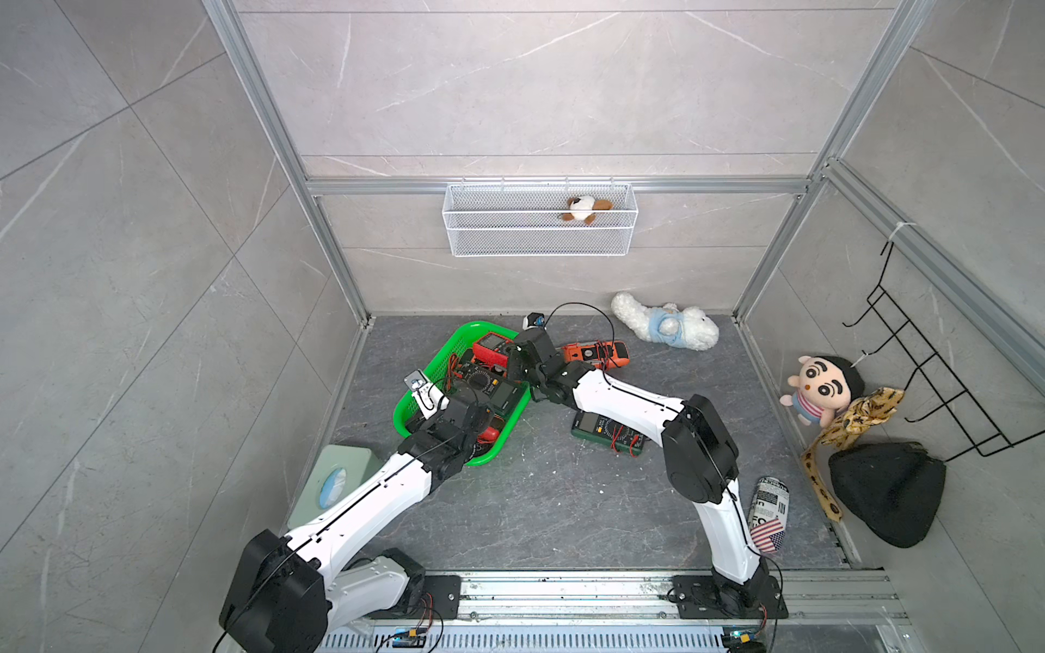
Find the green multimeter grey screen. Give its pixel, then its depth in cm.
(493, 389), 95.7 cm
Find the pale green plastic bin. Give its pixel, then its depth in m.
(339, 469), 0.839 m
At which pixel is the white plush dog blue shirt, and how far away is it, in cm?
(651, 324), 109.7 cm
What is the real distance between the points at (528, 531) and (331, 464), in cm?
43.3
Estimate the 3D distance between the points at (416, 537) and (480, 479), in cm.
17.6
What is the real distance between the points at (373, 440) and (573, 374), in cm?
56.0
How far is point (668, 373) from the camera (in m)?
1.09
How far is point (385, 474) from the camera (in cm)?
53.1
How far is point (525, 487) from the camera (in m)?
0.89
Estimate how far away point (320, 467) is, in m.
0.82
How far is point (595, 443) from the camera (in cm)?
95.7
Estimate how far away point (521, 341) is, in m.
0.73
